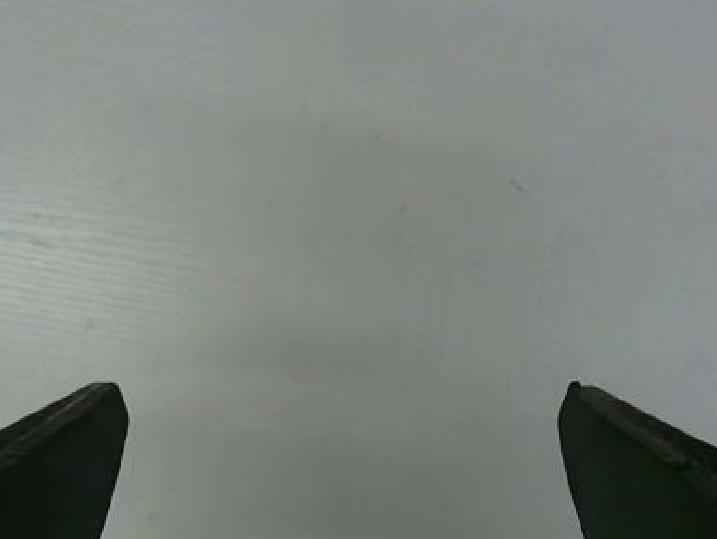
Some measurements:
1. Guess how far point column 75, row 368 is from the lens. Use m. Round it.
Somewhere near 0.28 metres.
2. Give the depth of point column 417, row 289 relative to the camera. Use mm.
I'd say 311 millimetres.
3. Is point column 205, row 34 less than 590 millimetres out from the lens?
Yes
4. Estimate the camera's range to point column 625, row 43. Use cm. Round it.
About 35 centimetres.
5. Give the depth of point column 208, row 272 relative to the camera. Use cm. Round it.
The depth is 29 centimetres.
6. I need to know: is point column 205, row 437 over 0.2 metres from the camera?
Yes
